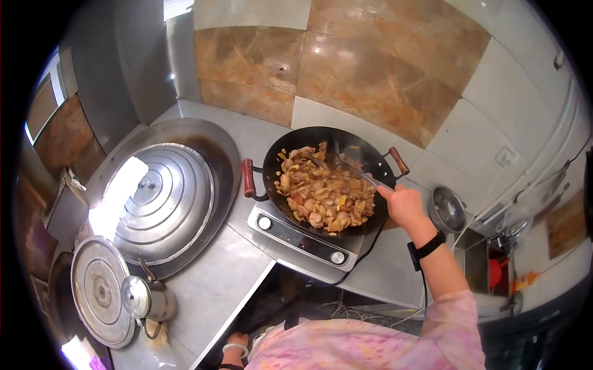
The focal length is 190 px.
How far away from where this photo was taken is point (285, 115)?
2.722ft

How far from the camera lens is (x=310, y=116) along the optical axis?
0.822 m

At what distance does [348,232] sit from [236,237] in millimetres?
348

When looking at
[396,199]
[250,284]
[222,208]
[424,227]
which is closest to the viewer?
[424,227]

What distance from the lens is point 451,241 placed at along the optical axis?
2.326 ft

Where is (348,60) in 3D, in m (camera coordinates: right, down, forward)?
(0.147, -0.495, 0.559)

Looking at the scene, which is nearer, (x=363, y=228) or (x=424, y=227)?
(x=424, y=227)

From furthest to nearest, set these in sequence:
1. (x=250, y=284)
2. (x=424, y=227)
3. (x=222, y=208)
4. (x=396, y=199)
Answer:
(x=222, y=208), (x=250, y=284), (x=396, y=199), (x=424, y=227)

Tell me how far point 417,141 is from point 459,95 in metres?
0.279

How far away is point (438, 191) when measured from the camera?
29.88 inches

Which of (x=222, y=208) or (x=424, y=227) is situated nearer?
(x=424, y=227)

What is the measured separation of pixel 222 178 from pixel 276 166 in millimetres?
375

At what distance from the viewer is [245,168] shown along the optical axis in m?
0.465

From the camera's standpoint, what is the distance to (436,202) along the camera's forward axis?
2.545ft

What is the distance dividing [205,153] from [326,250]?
78.5 cm

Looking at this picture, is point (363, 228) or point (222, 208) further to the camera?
point (222, 208)

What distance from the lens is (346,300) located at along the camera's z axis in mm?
1122

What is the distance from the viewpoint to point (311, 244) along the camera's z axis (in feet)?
1.709

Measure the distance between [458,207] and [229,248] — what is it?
3.390 feet

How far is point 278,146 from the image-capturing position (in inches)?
22.46

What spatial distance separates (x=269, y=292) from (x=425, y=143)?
1.233 meters

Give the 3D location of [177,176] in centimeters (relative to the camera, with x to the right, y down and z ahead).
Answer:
(-59.8, -8.8, 71.6)

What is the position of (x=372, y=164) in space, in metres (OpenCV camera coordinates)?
(0.220, -0.105, 0.623)
